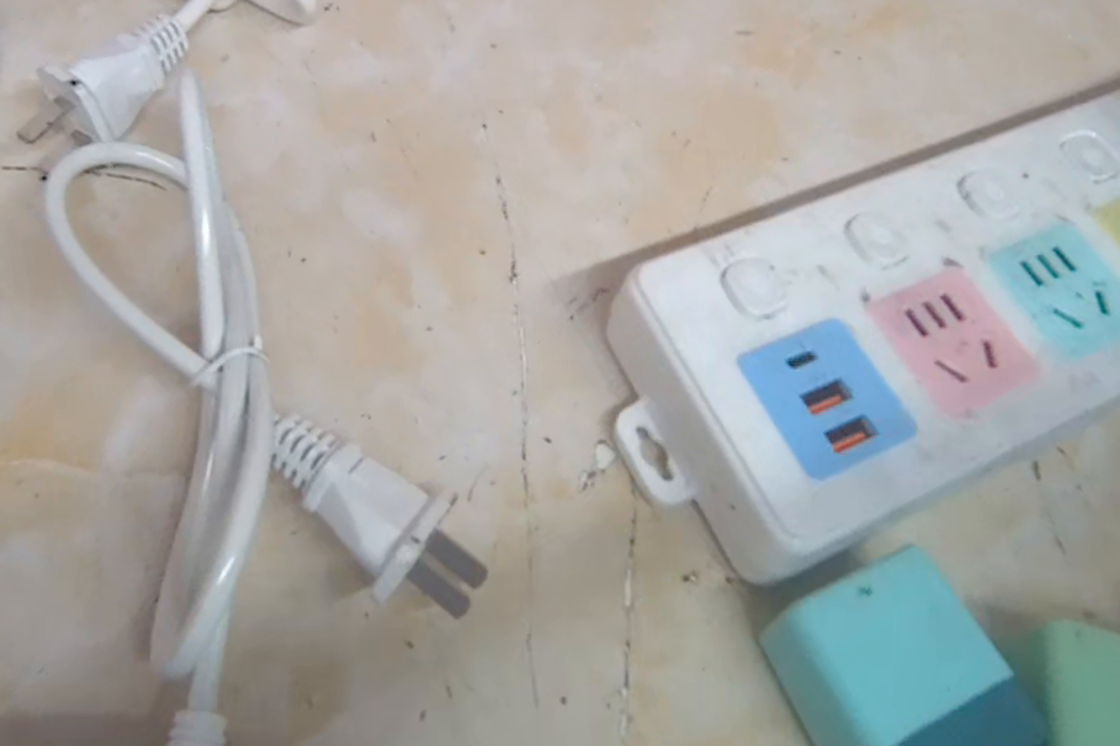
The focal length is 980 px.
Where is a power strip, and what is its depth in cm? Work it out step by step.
Location: (878, 341)
Edges: (987, 137), (1115, 404)
Apparent size = sqrt((1115 - 987)^2 + (404 - 137)^2) = 296 px
Real size: about 8.0 cm
Depth = focal length * real size / apparent size = 980 * 8.0 / 296 = 26.5 cm
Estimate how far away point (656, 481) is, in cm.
25.2
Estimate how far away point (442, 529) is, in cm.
24.5
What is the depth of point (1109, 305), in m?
0.267
